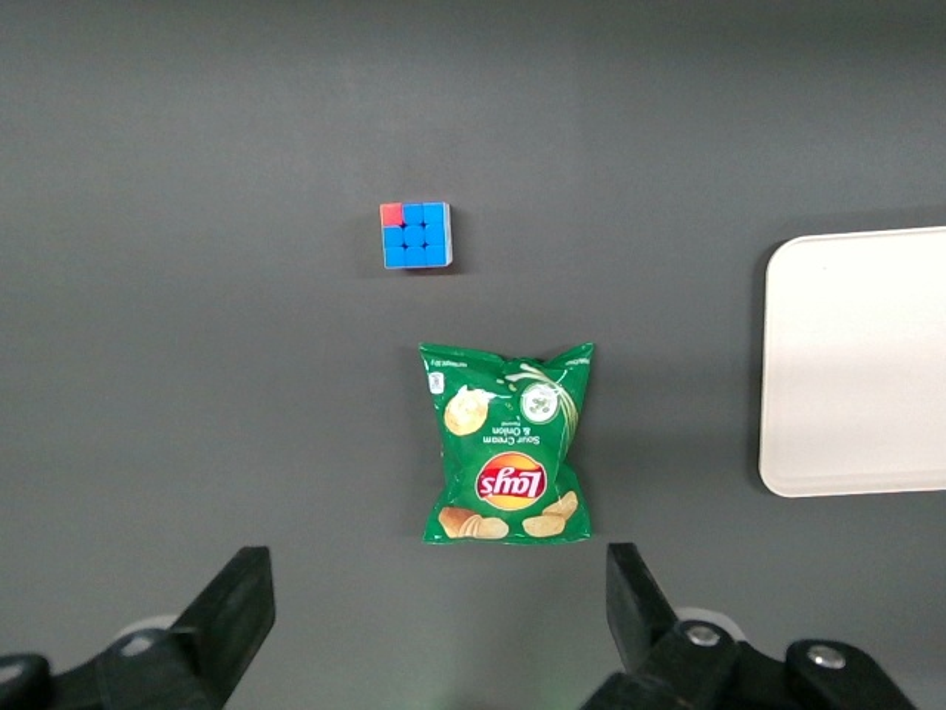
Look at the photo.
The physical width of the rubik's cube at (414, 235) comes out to 0.059 metres.
